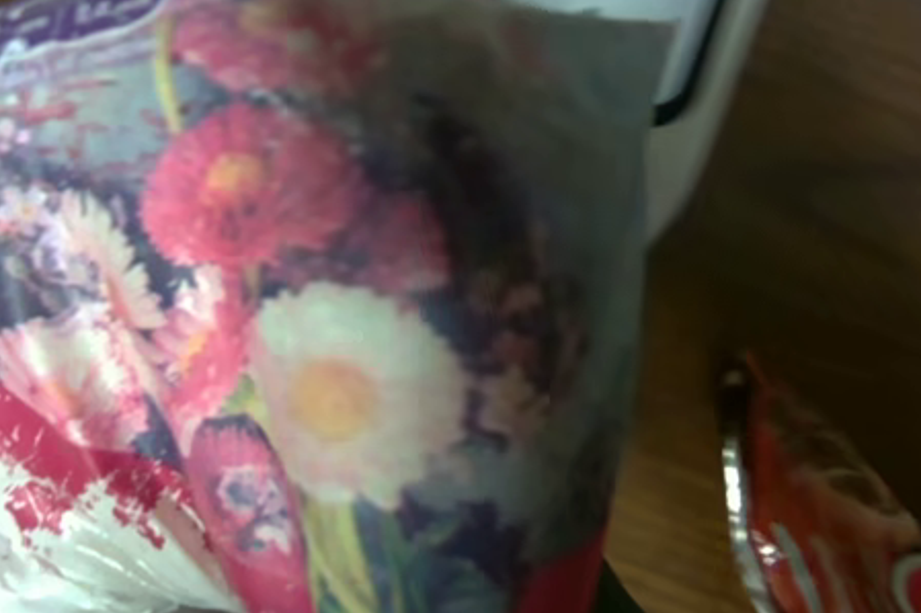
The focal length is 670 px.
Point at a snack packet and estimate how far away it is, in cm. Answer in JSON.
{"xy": [844, 581], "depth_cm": 20.8}
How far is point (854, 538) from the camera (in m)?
0.20
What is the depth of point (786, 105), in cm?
26.7
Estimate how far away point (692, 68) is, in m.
0.19
